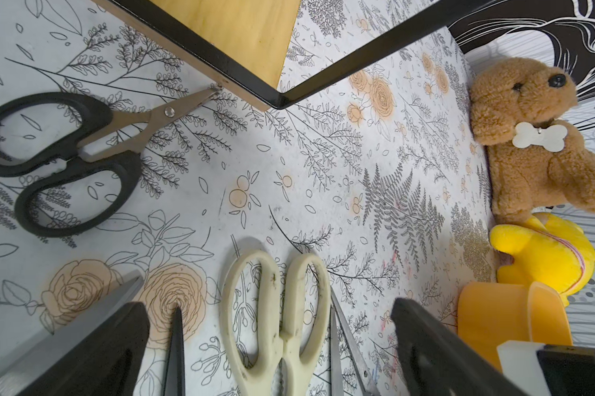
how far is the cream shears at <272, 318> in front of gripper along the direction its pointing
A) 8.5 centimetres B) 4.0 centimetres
B
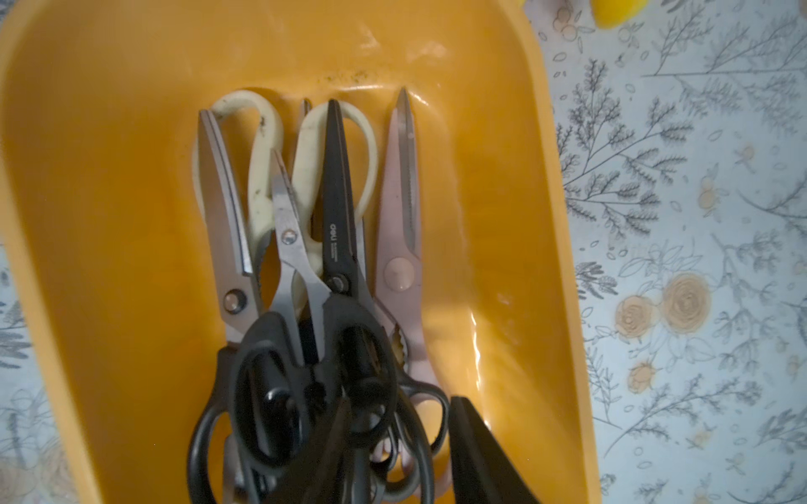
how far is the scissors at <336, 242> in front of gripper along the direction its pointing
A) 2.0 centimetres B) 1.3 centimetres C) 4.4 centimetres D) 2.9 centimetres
C
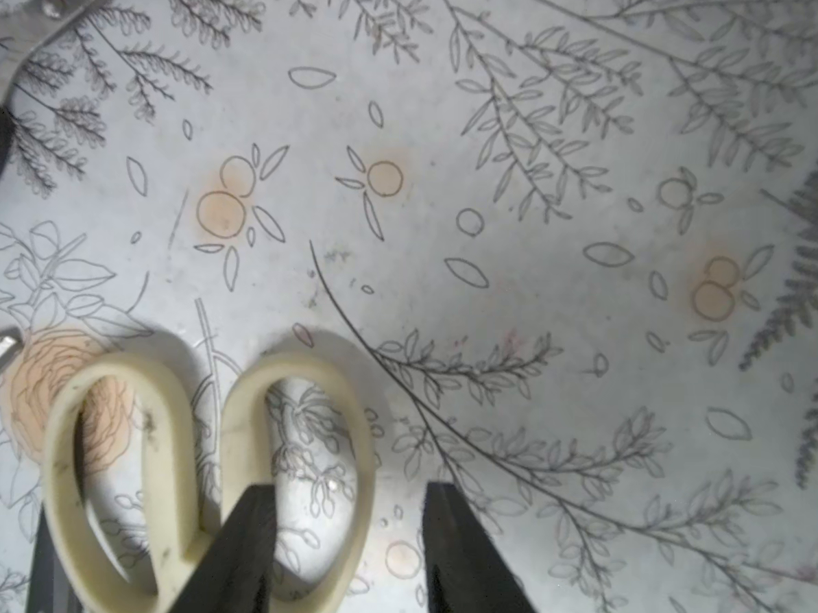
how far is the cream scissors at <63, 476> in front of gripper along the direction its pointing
2.2 centimetres
